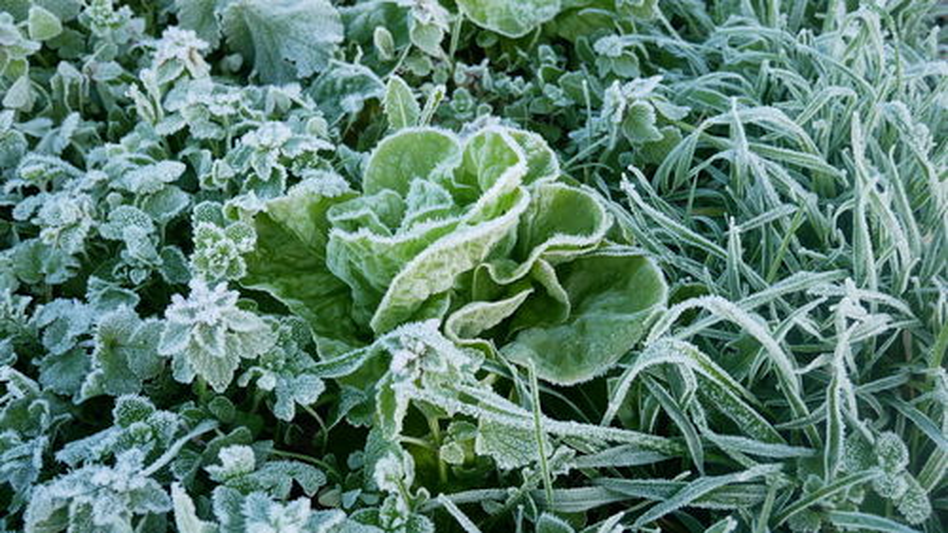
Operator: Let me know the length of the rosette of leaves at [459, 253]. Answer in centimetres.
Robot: 23.2 centimeters.
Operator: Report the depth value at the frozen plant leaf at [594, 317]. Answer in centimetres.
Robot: 83.1 centimeters.
